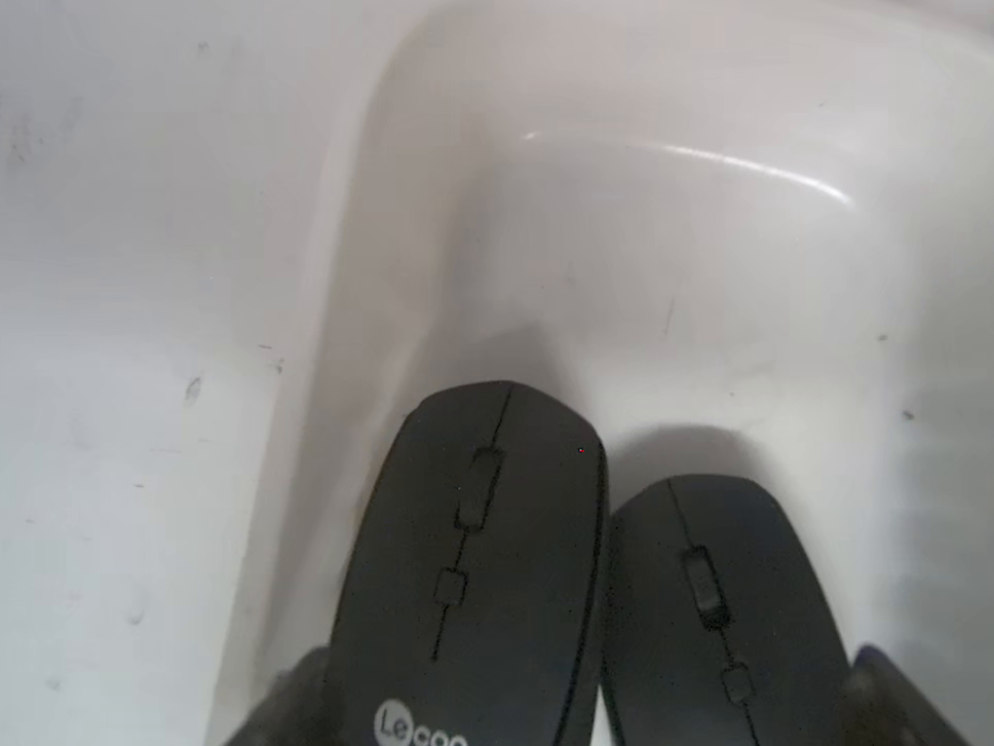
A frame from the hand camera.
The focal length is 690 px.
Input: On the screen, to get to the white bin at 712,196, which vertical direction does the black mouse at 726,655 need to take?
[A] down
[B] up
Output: B
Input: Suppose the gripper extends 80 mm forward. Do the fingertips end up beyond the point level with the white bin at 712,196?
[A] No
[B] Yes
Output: A
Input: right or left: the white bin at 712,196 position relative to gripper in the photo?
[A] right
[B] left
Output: A
